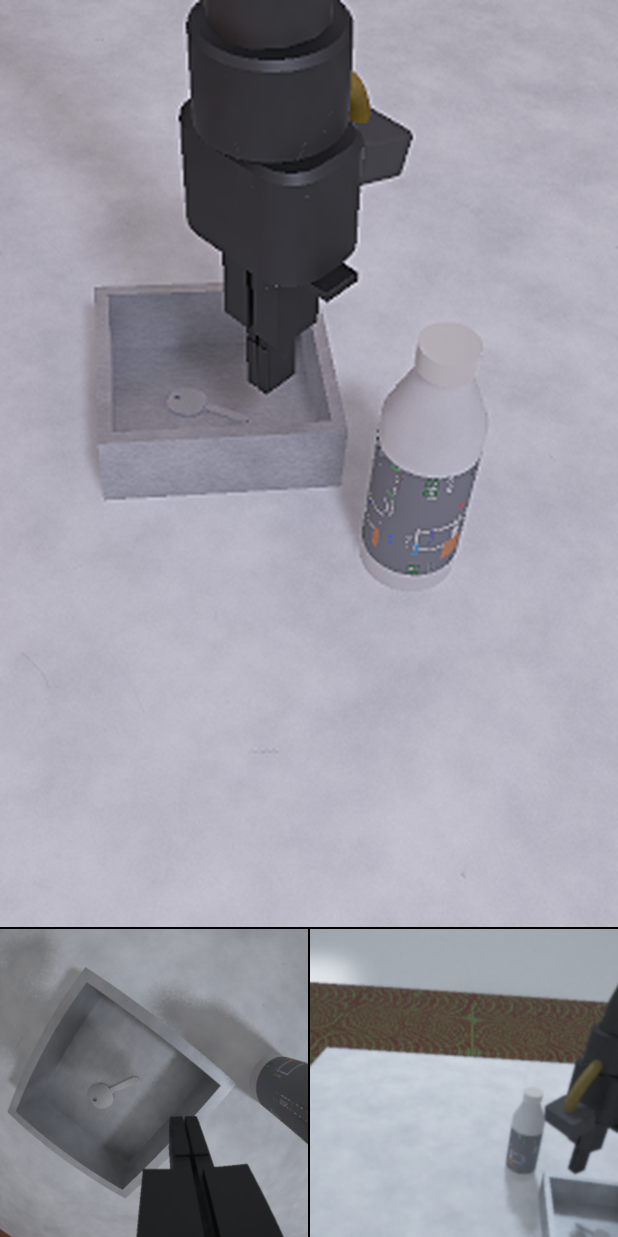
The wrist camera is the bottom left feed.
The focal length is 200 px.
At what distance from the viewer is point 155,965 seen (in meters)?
0.156

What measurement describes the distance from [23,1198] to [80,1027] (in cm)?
27.5

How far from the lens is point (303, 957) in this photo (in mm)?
142

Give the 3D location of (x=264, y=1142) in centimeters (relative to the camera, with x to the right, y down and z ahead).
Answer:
(12.1, 6.5, 19.4)

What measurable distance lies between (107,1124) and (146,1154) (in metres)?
0.050

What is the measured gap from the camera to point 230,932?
14.3 centimetres

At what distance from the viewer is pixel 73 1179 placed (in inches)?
8.50

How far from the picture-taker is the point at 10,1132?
205 millimetres

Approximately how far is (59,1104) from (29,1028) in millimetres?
84

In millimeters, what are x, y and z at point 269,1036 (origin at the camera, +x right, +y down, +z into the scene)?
(109, -44, 166)

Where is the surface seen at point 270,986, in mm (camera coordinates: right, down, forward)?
(109, -91, 154)

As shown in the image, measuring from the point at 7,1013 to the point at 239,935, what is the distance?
246 mm

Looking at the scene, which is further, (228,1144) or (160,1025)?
(228,1144)

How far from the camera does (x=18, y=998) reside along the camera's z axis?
0.166 m

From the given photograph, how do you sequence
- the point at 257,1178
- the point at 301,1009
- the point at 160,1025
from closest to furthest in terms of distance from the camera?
the point at 160,1025, the point at 301,1009, the point at 257,1178

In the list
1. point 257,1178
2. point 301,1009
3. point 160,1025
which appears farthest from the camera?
point 257,1178

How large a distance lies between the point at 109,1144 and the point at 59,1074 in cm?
8.5

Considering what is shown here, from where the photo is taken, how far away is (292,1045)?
167 mm

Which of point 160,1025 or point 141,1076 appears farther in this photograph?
point 141,1076

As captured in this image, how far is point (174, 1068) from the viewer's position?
17.5 cm

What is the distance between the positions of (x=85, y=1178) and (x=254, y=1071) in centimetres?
21.8

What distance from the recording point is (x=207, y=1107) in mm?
137

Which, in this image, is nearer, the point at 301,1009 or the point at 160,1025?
the point at 160,1025
